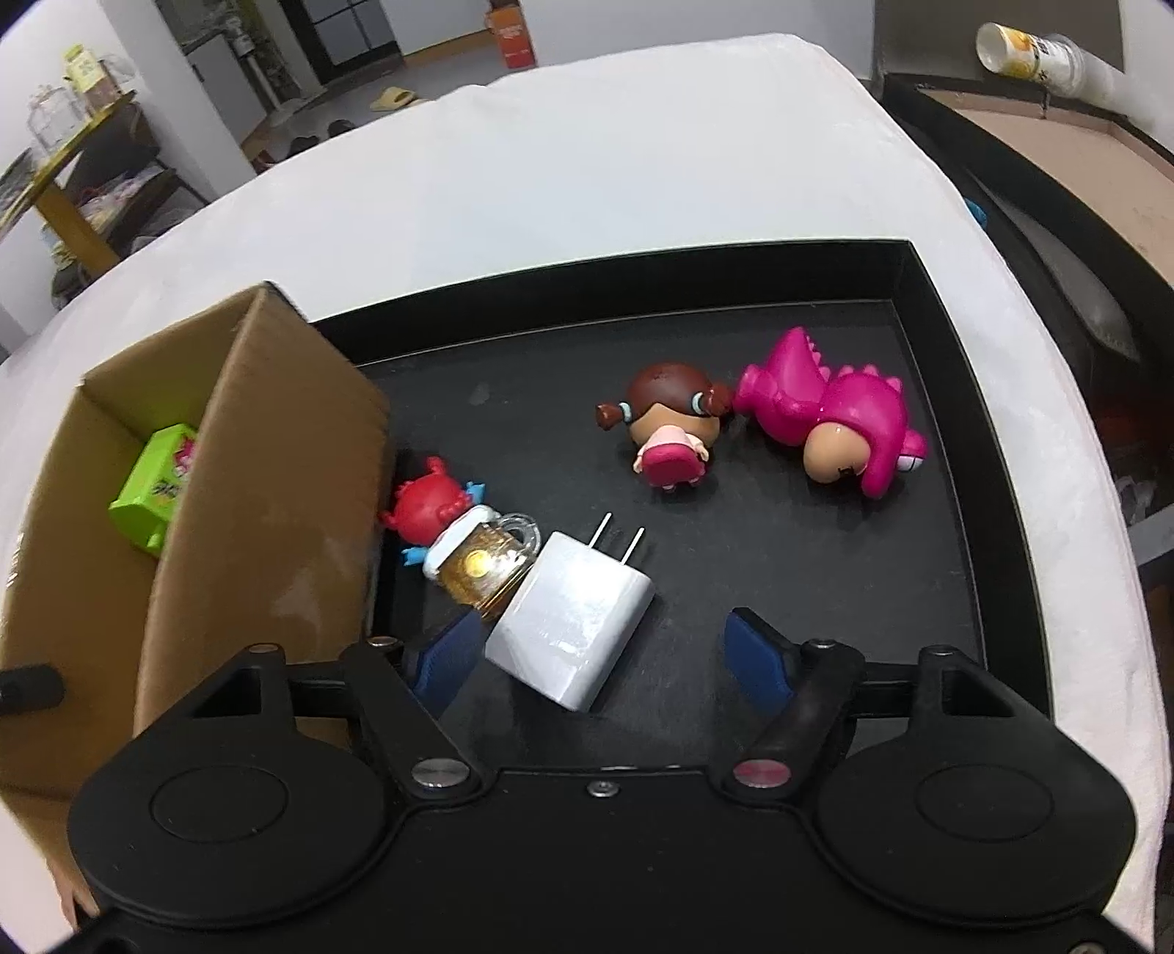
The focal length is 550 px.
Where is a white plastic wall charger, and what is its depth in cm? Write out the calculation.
Position in the image: (577, 607)
Edges: (528, 573), (630, 634)
Apparent size = √((630 − 528)² + (634 − 573)²) = 119 px
True size ≈ 3.7 cm
Depth = focal length × true size / apparent size = 550 × 3.7 / 119 = 17.1 cm
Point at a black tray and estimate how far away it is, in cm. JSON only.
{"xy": [495, 372], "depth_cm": 23.8}
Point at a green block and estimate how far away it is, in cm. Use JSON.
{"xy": [144, 508], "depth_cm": 17.4}
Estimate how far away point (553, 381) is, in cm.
22.9
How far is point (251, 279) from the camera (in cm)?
36.2
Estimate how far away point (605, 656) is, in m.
0.157
